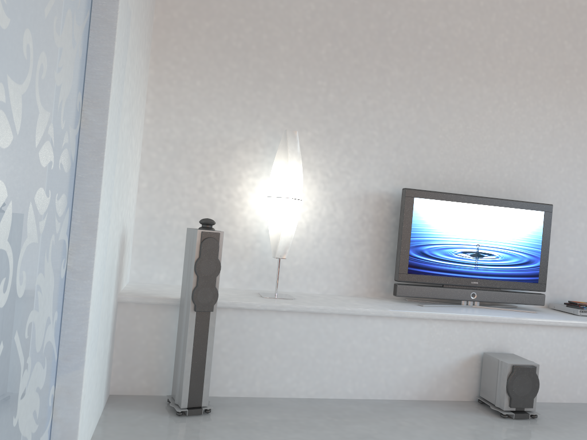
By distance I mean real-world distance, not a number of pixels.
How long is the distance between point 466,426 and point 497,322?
871mm

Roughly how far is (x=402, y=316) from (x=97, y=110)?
247 centimetres

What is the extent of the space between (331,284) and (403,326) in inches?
29.2

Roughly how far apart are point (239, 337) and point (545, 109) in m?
3.40

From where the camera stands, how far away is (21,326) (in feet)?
5.11

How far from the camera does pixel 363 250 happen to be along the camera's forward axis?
13.9 ft

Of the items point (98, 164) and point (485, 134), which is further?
point (485, 134)

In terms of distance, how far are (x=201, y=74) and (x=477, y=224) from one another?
8.33 ft

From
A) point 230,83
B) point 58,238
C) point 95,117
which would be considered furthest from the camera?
point 230,83

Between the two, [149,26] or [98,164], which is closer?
[98,164]

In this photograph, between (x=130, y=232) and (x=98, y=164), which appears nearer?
(x=98, y=164)

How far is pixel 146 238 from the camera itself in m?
3.88

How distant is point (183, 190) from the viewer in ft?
12.9

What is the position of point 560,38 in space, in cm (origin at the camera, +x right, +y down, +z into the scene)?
(243, -165, 463)

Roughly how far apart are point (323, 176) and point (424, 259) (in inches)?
41.6

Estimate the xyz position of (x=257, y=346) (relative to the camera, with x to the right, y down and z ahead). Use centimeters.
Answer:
(-24, 86, 346)

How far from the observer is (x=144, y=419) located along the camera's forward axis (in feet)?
9.60

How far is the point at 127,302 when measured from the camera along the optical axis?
3246 mm

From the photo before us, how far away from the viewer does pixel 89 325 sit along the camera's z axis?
6.96 ft

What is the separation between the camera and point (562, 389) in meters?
3.96

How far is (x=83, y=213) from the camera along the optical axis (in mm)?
2111

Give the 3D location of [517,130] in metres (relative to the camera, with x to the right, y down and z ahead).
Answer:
(2.00, -0.80, 4.54)

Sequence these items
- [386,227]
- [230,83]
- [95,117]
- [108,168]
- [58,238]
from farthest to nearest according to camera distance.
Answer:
[386,227] → [230,83] → [108,168] → [95,117] → [58,238]
